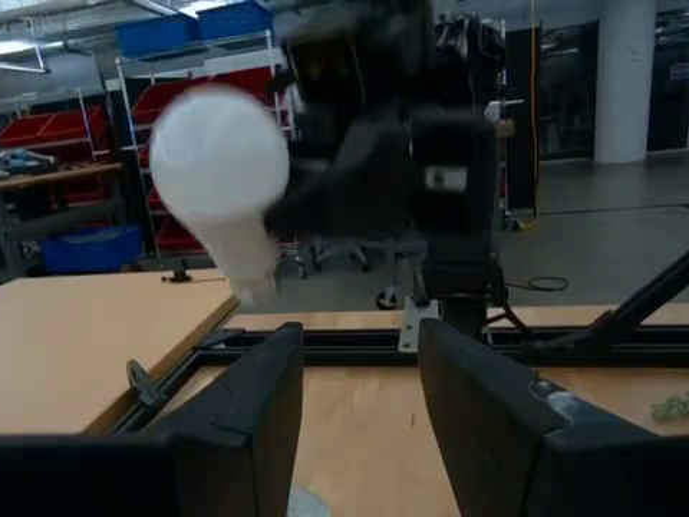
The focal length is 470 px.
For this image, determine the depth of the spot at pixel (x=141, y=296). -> 3.2ft
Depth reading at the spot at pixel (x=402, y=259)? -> 10.7ft
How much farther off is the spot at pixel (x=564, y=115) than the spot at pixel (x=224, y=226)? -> 17.7ft
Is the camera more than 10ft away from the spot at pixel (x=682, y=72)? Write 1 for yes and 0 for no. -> 1
